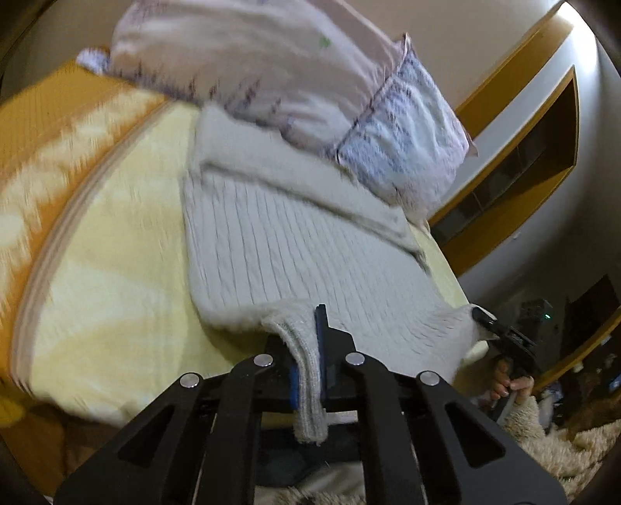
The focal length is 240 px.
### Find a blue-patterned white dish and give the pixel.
No blue-patterned white dish visible.

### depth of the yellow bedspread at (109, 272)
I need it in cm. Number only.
11.0

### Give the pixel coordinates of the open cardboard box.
Not in frame.

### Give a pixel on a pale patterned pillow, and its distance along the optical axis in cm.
(311, 78), 35.4 centimetres

